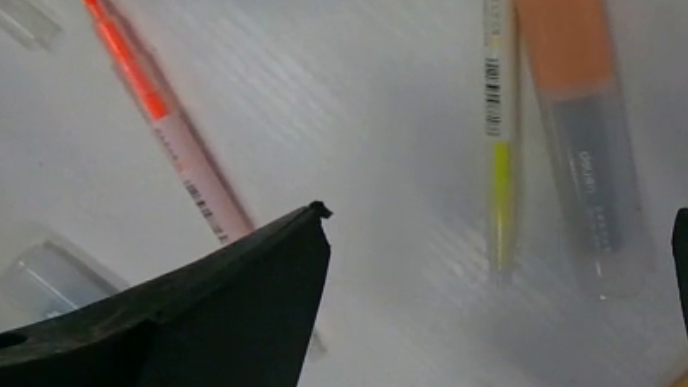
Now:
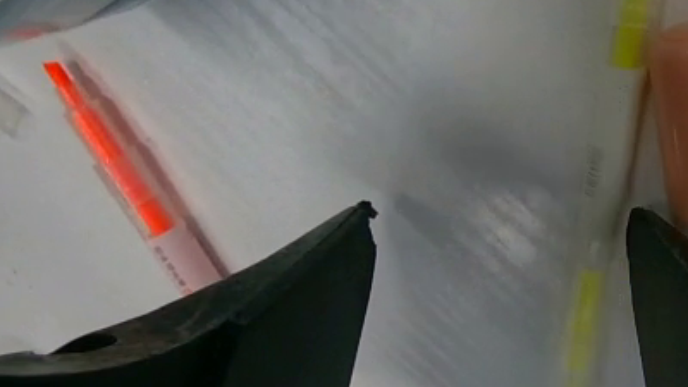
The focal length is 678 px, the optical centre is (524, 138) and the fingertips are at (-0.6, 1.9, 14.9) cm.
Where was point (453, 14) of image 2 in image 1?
out of view
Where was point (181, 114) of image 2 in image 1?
[177, 27]
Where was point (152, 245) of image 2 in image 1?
[153, 126]
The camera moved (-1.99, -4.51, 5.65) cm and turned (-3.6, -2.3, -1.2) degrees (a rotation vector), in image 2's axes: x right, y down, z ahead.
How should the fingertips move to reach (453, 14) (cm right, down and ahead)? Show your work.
Match in image 1: out of view, so can't triangulate
Depth by eye ≈ 14.2 cm
Right of the camera = (x − centre x) × depth ÷ focal length = (453 − 524) × 14.2 ÷ 678 = -1.5 cm
Down from the camera = (y − centre y) × depth ÷ focal length = (14 − 138) × 14.2 ÷ 678 = -2.6 cm
From the fingertips = (right, down, depth) − fingertips = (-1.5, -2.6, 14.2) − (-0.6, 1.9, 14.9) = (-0.9, -4.5, -0.7) cm
If I closed now, would that point be between the fingertips? no
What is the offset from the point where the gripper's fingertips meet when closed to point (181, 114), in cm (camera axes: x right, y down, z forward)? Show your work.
Match in image 1: (177, 27)
Lens distortion: small
Corrected for the turn = (177, 27) rotated by (3.6, 2.3, 1.2) degrees = (209, -22)
Disparity in y = -22 − 114 = -136 px
Pixels from centre = -22 − 138 = -160 px
Depth = (focal length × move down − pixels from centre × move ahead) ÷ disparity = (678 × (-4.51) − (-160) × 5.65) ÷ (-136) = (-3057.78 − (-904)) ÷ (-136) = -2153.78 ÷ (-136) = 15.8 cm
Right of the camera = (x − centre x) × depth ÷ focal length = (181 − 524) × 15.8 ÷ 678 = -8.0 cm
Down from the camera = (y − centre y) × depth ÷ focal length = (114 − 138) × 15.8 ÷ 678 = -0.6 cm
From the fingertips = (right, down, depth) − fingertips = (-8.0, -0.6, 15.8) − (-0.6, 1.9, 14.9) = (-7.4, -2.5, 0.9) cm
If I closed now, would that point be between the fingertips? no
